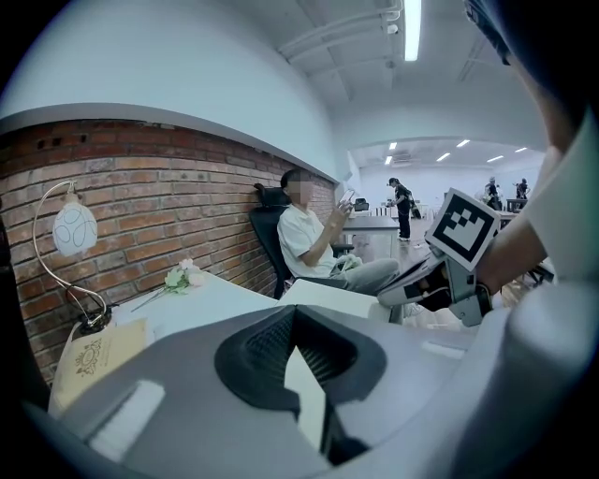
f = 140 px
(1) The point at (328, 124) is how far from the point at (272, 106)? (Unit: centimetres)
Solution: About 185 centimetres.
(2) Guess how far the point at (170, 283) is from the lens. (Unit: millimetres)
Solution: About 381 millimetres.
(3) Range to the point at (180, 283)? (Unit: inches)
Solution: About 16 inches.
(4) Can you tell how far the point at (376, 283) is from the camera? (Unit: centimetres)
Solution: About 70 centimetres.
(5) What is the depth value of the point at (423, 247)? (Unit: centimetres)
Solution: About 267 centimetres.
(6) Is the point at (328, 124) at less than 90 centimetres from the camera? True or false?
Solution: False.
